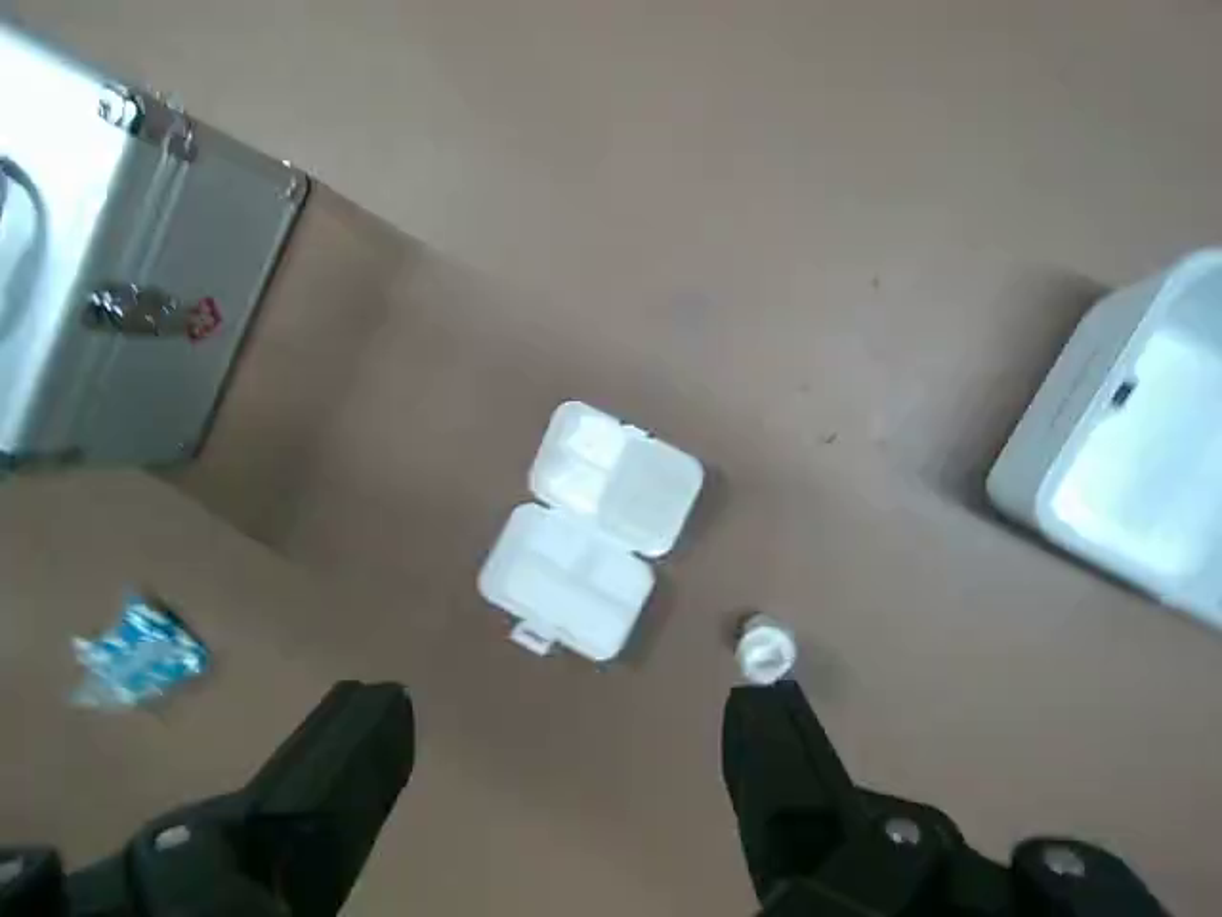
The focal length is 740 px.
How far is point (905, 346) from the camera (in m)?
0.467
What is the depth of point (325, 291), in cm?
55.6
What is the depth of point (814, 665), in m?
0.493
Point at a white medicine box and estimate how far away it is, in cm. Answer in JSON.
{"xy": [566, 568], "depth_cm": 51.3}
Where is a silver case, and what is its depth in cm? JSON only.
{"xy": [125, 191], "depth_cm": 42.1}
